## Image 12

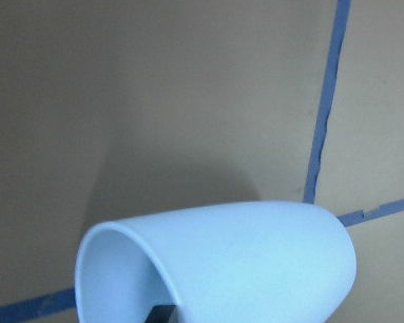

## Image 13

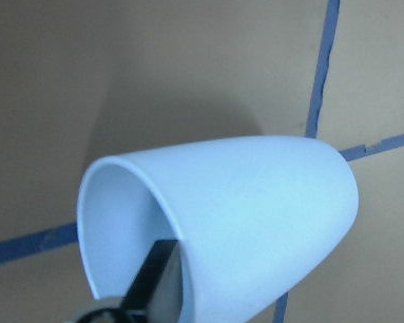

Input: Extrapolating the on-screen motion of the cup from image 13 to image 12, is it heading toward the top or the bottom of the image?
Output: The bottom.
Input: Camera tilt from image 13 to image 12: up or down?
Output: Up.
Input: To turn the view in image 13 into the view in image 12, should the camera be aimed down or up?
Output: Up.
